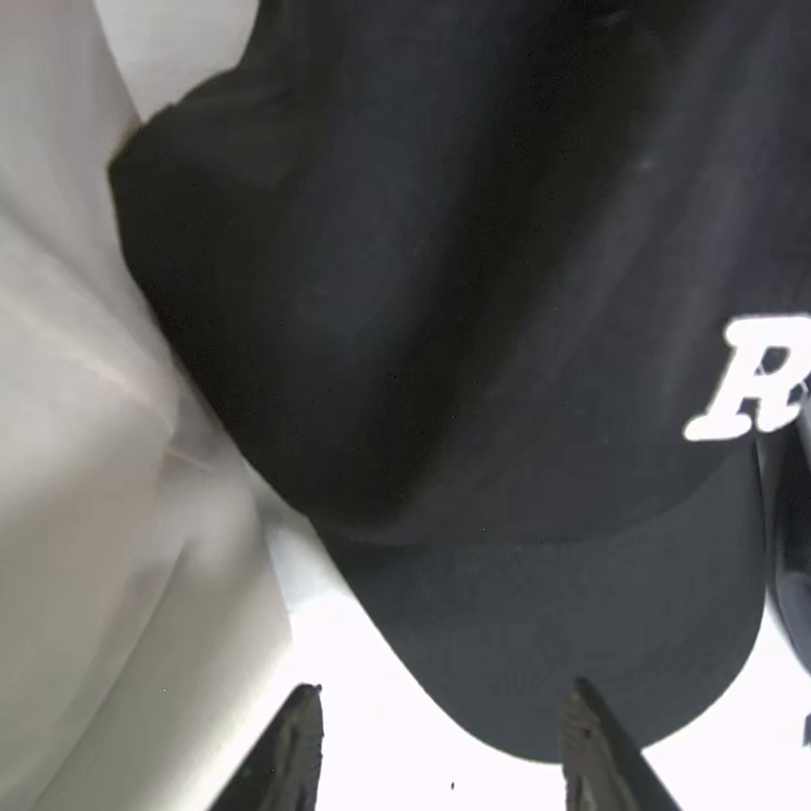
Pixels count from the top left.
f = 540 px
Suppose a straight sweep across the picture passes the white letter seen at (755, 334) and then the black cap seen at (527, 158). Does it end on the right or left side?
left
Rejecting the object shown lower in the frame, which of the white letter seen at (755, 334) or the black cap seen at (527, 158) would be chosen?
the black cap
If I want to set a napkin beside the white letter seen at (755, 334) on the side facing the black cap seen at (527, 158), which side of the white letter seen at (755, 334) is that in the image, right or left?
left
